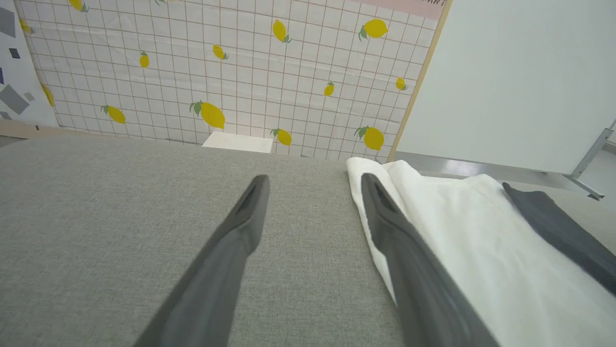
The point at (131,251) is more remote from the camera than the point at (245,331) by thirty-five millimetres.
Seen from the camera, the point at (212,275) lies at a depth of sixty-five millimetres.
The point at (125,24) has a depth from the camera of six hundred seventy-eight millimetres.
The camera depth at the point at (418,243) is seventy-one millimetres.
